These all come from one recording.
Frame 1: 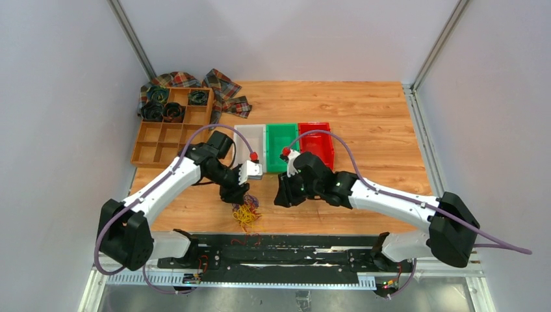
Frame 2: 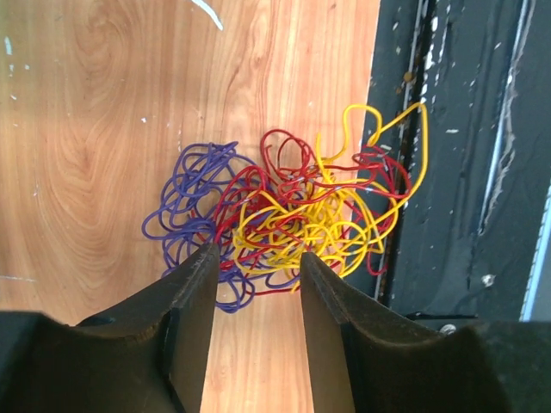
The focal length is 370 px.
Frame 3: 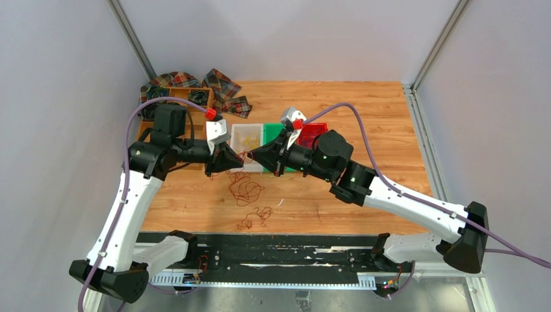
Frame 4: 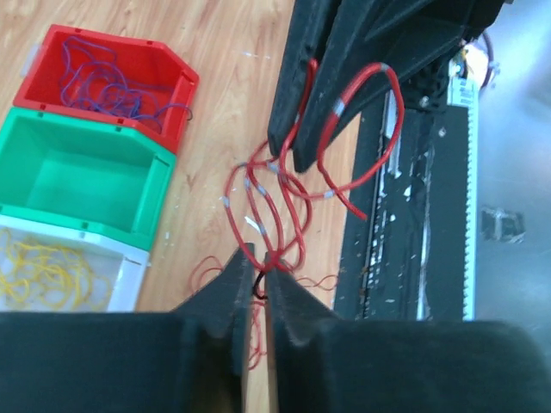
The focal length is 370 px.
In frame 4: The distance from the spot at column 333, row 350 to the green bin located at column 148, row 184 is sixteen inches.
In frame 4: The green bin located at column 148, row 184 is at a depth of sixteen inches.
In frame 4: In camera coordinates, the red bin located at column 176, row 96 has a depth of eighteen inches.
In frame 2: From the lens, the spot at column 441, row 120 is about ten inches away.
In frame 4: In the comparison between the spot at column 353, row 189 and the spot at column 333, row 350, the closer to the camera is the spot at column 333, row 350.
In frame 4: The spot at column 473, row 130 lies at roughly twenty-one inches from the camera.
